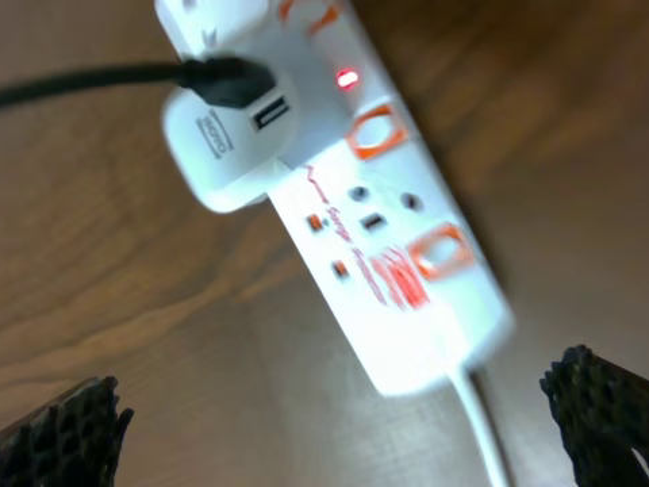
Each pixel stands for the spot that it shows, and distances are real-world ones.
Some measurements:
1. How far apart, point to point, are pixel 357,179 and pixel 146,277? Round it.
Estimated: 0.14 m.
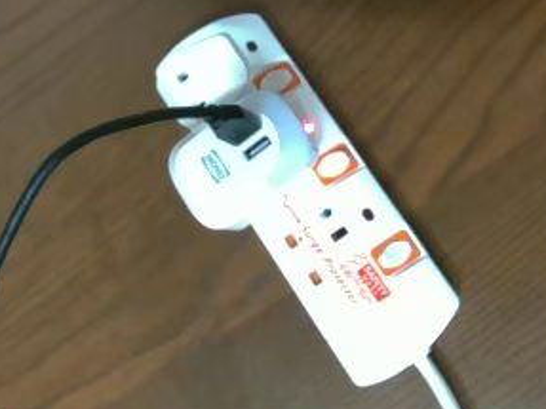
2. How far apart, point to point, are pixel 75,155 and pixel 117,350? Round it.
Estimated: 0.12 m.
